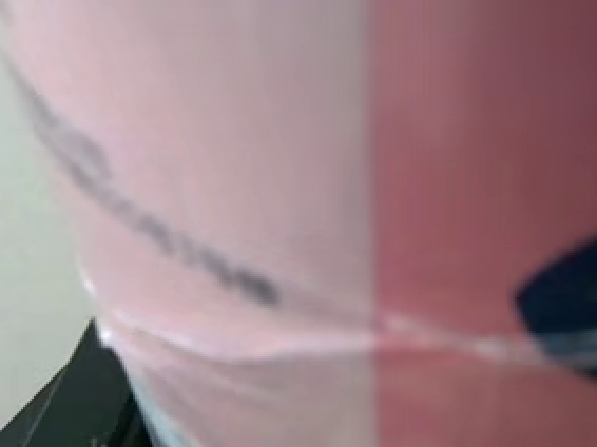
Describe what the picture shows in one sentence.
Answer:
A blurry close-up of a shiny, curved item, pale pink on the left and deeper red on the right, with a smudged line of dark print, a dark blue patch at the right edge, and a black object in the lower-left corner against a pale background.
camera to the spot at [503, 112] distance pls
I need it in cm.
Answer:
5.1 cm
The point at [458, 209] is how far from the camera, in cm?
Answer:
5.2 cm
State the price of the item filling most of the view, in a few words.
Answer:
Can't tell from the photo.
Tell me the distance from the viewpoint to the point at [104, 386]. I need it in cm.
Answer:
7.2 cm
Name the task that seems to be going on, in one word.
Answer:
Grasping
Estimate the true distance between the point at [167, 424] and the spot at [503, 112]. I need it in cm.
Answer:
3.6 cm
